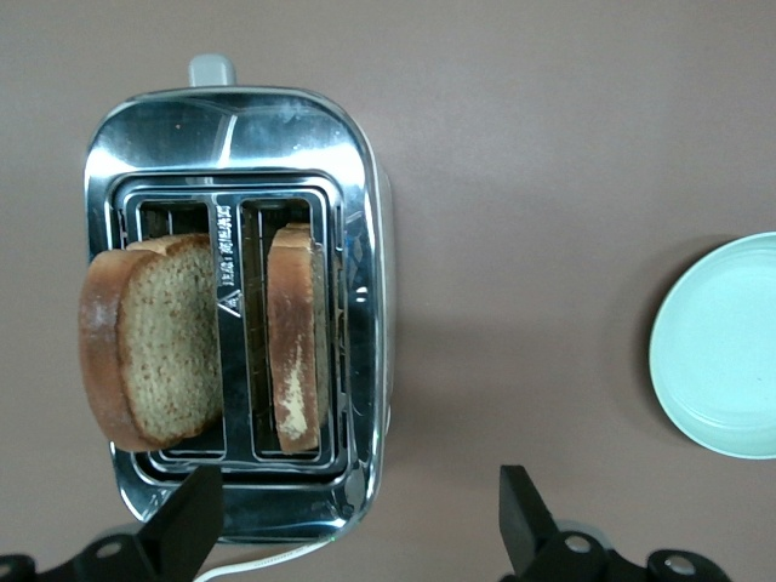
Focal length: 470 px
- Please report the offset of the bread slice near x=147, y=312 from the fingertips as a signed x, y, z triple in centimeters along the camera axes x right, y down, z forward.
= (-10.3, -5.5, 5.2)
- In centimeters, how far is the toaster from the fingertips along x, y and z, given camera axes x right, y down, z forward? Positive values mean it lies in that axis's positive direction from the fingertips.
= (-7.5, -13.0, 6.4)
